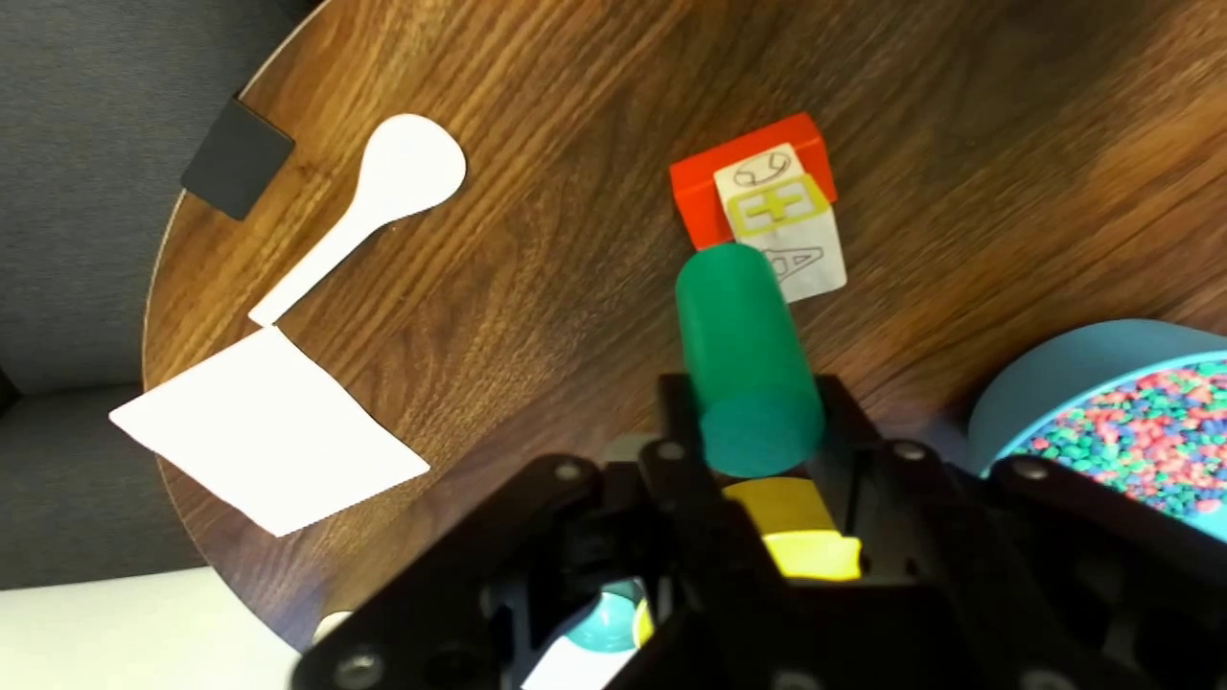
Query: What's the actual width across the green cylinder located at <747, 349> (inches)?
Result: 1.1
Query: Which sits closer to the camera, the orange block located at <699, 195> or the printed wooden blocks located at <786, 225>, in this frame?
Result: printed wooden blocks
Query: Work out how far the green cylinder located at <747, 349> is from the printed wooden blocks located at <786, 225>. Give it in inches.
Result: 2.9
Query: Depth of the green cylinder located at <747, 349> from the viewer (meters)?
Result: 0.162
